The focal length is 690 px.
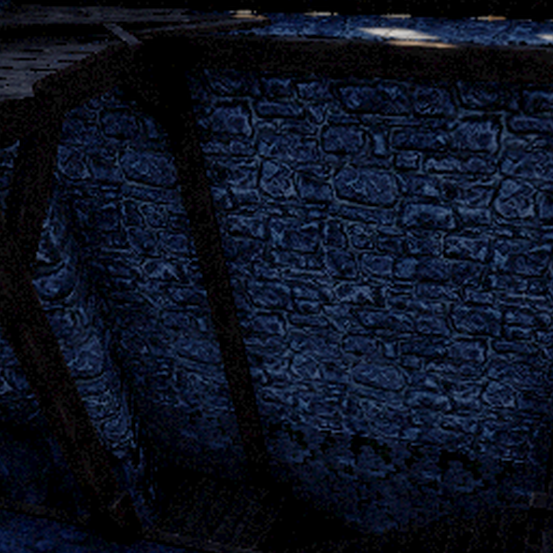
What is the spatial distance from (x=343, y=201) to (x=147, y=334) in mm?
4395

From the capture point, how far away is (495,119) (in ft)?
24.9

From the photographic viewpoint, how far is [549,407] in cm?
916

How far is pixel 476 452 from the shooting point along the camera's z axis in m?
10.1

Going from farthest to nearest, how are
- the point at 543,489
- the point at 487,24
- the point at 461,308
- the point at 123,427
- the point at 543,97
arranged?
the point at 123,427 > the point at 543,489 > the point at 461,308 > the point at 487,24 > the point at 543,97

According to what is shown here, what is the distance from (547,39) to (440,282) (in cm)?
313

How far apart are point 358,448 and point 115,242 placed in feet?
16.0

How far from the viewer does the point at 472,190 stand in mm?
8110

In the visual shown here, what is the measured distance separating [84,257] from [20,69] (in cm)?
429

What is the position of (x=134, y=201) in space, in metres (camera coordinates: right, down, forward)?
(-1.84, -0.94, 10.28)

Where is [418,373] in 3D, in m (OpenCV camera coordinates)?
(2.11, 1.43, 9.81)

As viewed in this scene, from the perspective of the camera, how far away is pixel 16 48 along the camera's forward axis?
8.05 metres

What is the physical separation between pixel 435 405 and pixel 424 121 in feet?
13.9

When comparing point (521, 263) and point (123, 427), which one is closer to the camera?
point (521, 263)

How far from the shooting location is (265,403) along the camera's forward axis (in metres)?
11.4

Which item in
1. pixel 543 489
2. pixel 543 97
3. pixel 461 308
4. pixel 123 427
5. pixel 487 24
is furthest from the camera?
pixel 123 427

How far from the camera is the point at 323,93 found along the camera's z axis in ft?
27.3

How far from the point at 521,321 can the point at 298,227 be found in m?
3.20

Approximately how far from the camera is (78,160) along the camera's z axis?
1030cm

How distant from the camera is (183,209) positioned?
10.0 m

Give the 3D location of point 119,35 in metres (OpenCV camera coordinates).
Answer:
(-1.46, -2.32, 7.78)

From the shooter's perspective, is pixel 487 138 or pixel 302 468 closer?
pixel 487 138
